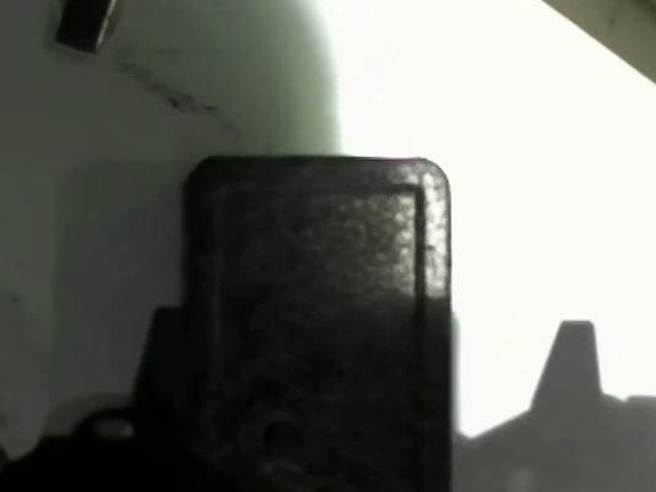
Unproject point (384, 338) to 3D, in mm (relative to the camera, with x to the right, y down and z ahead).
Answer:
(12, 20, 192)

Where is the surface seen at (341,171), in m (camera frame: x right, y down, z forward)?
(0.003, -0.016, 0.193)

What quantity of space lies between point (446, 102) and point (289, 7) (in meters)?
0.040

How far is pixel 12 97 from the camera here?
193 mm

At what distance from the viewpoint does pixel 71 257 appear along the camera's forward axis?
193mm

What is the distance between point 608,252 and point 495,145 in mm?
34

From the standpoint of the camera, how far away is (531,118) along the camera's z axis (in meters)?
0.198

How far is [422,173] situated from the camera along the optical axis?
0.640 ft

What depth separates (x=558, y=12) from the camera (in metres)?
0.197

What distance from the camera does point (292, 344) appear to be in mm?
190

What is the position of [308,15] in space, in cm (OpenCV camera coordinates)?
(-0.4, -5.0, 19.5)

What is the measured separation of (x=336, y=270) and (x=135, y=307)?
0.145 feet

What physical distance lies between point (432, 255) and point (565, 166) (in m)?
0.035

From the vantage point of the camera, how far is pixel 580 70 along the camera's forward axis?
0.648 feet

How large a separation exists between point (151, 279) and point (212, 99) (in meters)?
0.041

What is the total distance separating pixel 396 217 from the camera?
0.638 ft

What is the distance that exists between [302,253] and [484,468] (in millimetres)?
62

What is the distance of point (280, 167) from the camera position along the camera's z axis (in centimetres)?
19.2
